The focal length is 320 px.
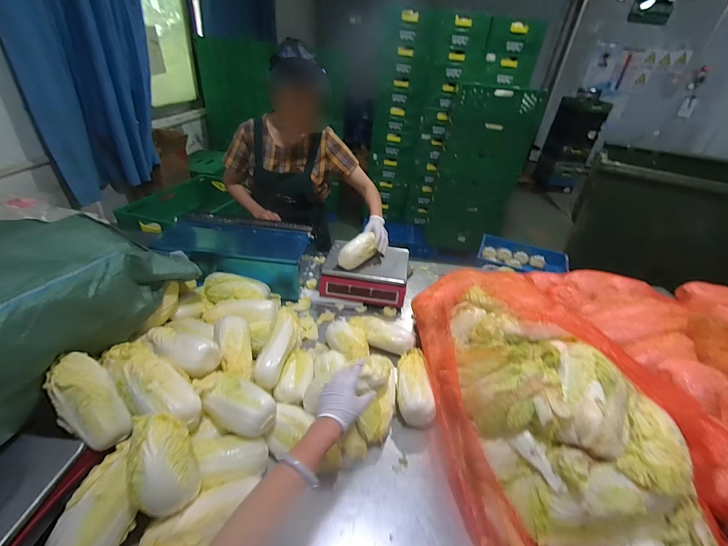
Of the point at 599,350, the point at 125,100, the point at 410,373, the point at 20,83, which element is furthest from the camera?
the point at 125,100

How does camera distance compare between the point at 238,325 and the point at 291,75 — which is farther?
the point at 291,75

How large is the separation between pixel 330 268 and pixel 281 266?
0.176 meters

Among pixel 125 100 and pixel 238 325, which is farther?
pixel 125 100

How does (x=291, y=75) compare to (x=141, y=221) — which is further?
(x=141, y=221)

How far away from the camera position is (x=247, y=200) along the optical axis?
127.9 centimetres

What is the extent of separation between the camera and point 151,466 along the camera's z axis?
50.3cm

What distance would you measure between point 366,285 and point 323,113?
68.0cm

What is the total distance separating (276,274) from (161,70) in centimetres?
210.7

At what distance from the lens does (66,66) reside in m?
1.431

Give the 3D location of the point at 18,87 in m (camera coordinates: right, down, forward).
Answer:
(-1.368, -0.734, 1.278)

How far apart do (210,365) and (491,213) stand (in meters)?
2.378

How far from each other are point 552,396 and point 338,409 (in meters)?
0.390

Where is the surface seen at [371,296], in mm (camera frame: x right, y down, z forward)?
(24, 80, 1098)

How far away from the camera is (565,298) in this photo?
92.3 centimetres

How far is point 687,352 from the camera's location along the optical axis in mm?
782

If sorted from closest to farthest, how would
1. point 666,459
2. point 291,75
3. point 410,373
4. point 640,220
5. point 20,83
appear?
point 666,459 < point 410,373 < point 291,75 < point 20,83 < point 640,220

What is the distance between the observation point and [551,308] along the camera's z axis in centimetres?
85.8

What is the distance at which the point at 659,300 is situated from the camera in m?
0.883

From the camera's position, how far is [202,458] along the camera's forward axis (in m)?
0.593

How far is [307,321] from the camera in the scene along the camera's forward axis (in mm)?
1022

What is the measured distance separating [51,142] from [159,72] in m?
1.105

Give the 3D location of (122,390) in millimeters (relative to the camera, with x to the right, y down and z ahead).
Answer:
(-459, 223, 615)
